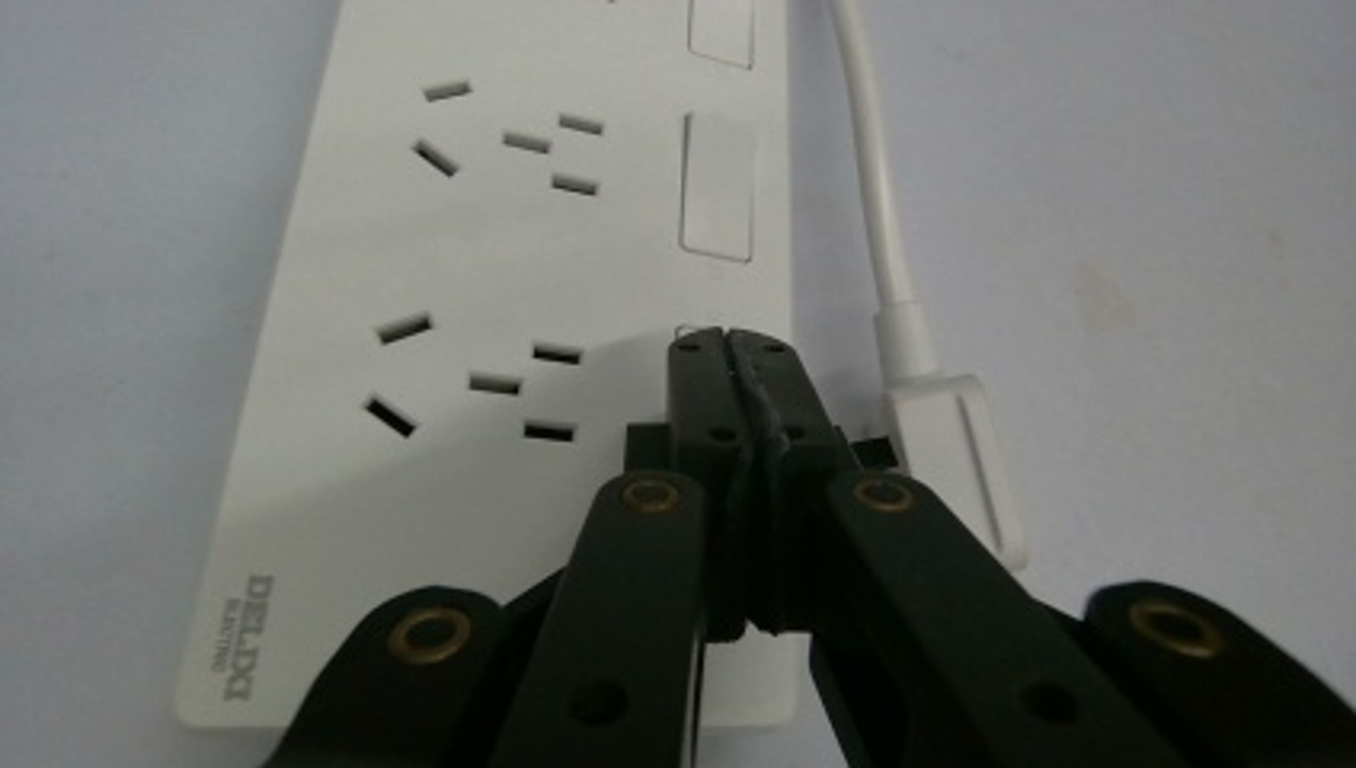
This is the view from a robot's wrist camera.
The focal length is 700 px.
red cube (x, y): no red cube visible
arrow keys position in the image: no arrow keys in this image
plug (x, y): [964, 436]
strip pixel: [484, 241]
